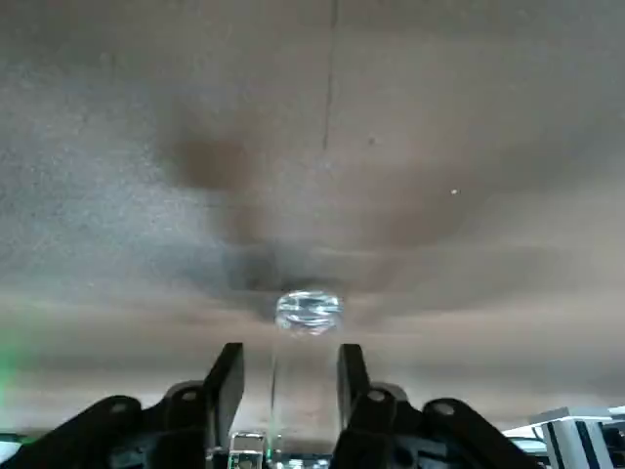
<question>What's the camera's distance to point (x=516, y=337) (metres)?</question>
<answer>About 0.195m</answer>
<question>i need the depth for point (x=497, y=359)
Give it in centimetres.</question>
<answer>About 22.9cm</answer>
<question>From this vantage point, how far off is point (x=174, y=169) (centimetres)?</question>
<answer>About 9.1cm</answer>
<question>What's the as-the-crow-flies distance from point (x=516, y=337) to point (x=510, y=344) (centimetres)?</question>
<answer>About 1.2cm</answer>
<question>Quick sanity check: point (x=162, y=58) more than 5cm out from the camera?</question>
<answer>Yes</answer>
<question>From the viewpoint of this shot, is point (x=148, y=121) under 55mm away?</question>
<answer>No</answer>
